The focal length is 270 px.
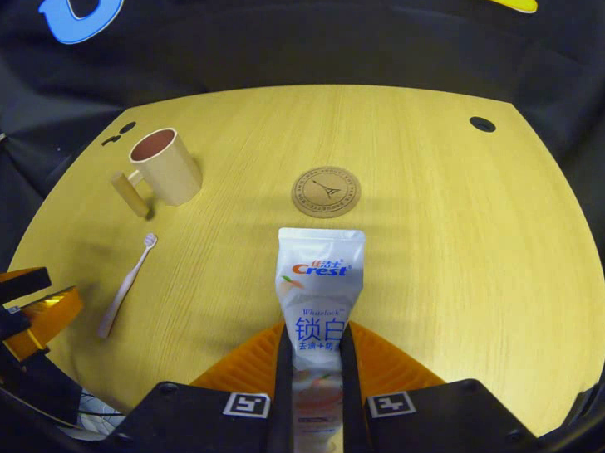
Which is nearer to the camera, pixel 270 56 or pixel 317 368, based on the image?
pixel 317 368

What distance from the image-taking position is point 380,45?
386mm

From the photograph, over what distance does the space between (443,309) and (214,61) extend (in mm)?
661

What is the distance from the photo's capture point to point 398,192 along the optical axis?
336mm

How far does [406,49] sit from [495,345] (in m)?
0.561

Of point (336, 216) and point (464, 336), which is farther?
point (336, 216)

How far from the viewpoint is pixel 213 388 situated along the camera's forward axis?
0.255 ft

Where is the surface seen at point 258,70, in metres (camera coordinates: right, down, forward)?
(-0.102, -0.391, 0.499)

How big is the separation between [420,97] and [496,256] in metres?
0.421

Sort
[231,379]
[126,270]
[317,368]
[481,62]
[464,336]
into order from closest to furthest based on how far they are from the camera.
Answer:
[231,379], [317,368], [464,336], [126,270], [481,62]

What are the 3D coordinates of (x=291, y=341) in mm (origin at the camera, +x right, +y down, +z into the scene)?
(-6, 63, 119)

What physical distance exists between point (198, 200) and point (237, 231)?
0.098 meters

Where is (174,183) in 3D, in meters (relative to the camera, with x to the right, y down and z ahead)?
(-0.180, -0.065, 0.343)

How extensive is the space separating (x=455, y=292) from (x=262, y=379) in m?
0.236

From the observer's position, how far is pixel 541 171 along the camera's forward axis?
312mm

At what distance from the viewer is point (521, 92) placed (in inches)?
14.66

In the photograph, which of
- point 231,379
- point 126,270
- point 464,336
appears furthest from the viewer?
point 126,270

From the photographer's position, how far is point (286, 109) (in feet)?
1.641

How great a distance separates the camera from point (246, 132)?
0.469 meters

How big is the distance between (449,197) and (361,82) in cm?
36.8

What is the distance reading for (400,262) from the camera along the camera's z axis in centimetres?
27.8

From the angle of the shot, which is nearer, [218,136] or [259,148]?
[259,148]

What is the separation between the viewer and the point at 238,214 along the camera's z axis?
1.151 feet
